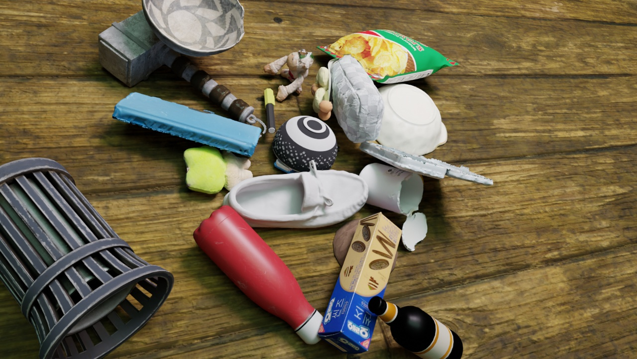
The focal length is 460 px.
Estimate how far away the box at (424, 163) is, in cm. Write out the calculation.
Edges: (359, 148), (493, 184)
Real size parallel to the image plane: about 25.1 cm
Size in pixels = sqrt((493 - 359)^2 + (184 - 148)^2) = 139 px
Distance = focal length * real size / size in pixels = 460 * 25.1 / 139 = 83.1 cm
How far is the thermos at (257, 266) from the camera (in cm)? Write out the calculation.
Edges: (206, 219), (320, 340)
Real size parallel to the image plane: about 24.3 cm
Size in pixels = sqrt((320 - 206)^2 + (340 - 219)^2) = 166 px
Distance = focal length * real size / size in pixels = 460 * 24.3 / 166 = 67.3 cm
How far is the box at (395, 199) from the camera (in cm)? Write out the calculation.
Edges: (364, 167), (425, 237)
Real size parallel to the image plane: about 16.7 cm
Size in pixels = sqrt((425 - 364)^2 + (237 - 167)^2) = 93 px
Distance = focal length * real size / size in pixels = 460 * 16.7 / 93 = 82.6 cm
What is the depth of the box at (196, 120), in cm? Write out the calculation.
Edges: (117, 103), (257, 143)
Real size parallel to the image plane: about 24.6 cm
Size in pixels = sqrt((257 - 117)^2 + (143 - 103)^2) = 146 px
Distance = focal length * real size / size in pixels = 460 * 24.6 / 146 = 77.5 cm
